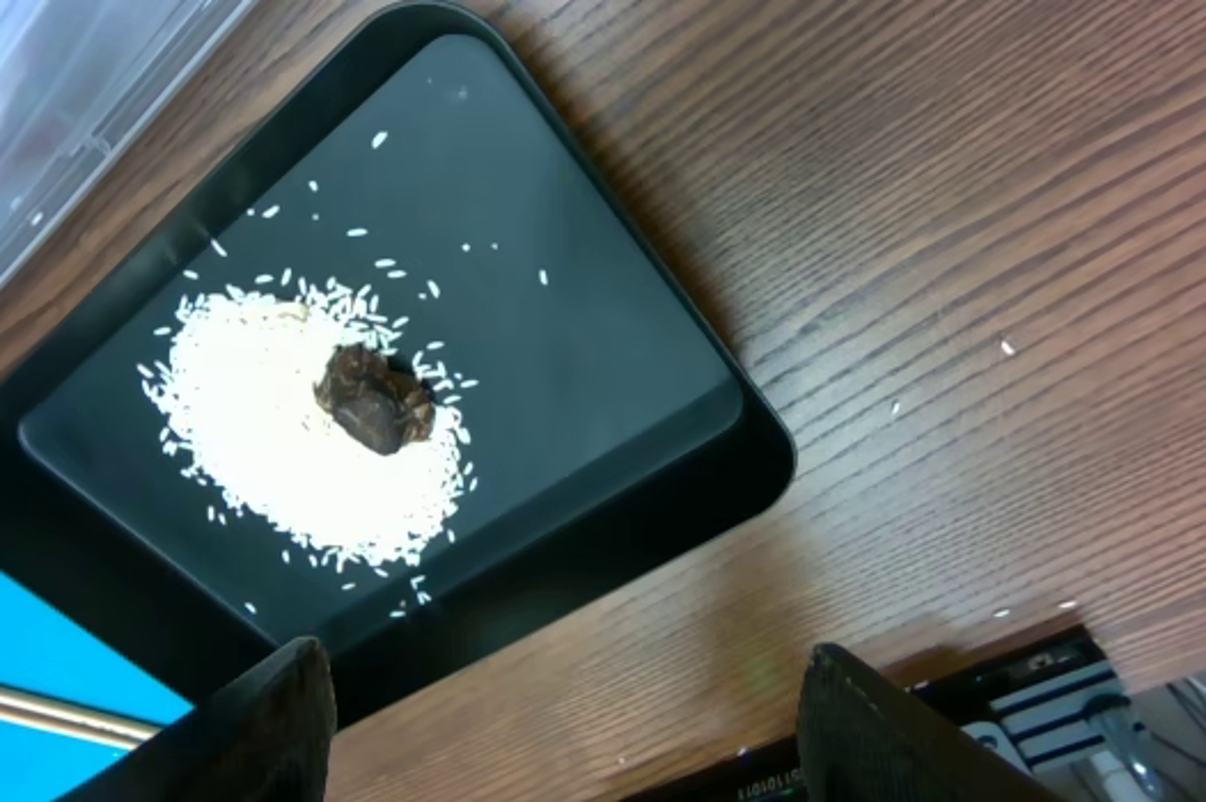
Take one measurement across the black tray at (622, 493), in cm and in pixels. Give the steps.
Real size ≈ 20.0 cm
Opposite edges: (163, 223), (551, 620)
Apparent size = √((551 − 163)² + (620 − 223)²) = 555 px
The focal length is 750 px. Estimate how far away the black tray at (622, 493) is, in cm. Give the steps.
Distance from the camera = focal length × real size ÷ apparent size = 750 × 20.0 ÷ 555 = 27.0 cm
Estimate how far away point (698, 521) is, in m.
0.27
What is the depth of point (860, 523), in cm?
30.1
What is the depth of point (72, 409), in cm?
29.0
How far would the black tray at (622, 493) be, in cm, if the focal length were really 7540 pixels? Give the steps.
Distance from the camera = focal length × real size ÷ apparent size = 7540 × 20.0 ÷ 555 = 271.7 cm
